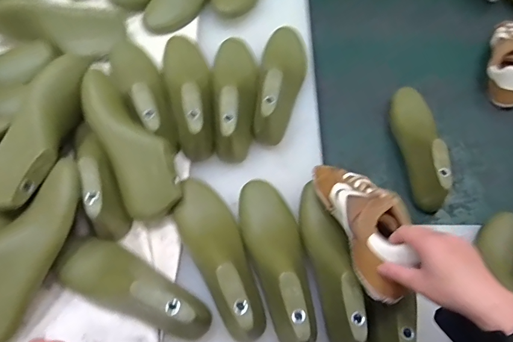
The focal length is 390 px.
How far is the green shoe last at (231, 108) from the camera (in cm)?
67.1
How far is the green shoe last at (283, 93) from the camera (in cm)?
68.8
